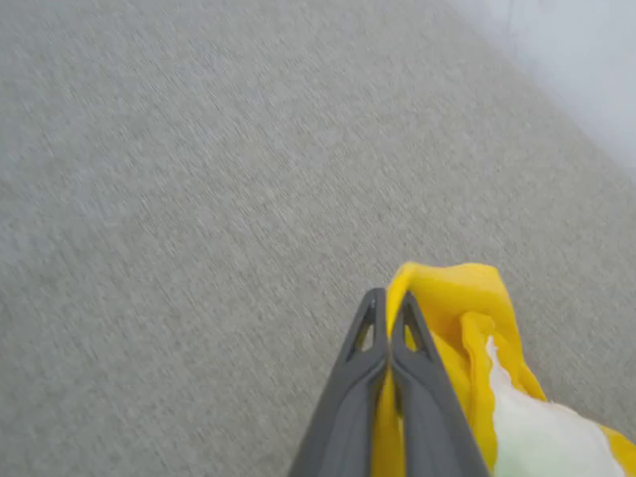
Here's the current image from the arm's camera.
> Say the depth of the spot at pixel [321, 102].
About 22.8 cm.
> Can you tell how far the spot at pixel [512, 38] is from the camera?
About 38.2 cm.
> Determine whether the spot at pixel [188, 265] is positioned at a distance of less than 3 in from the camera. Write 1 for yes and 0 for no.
0
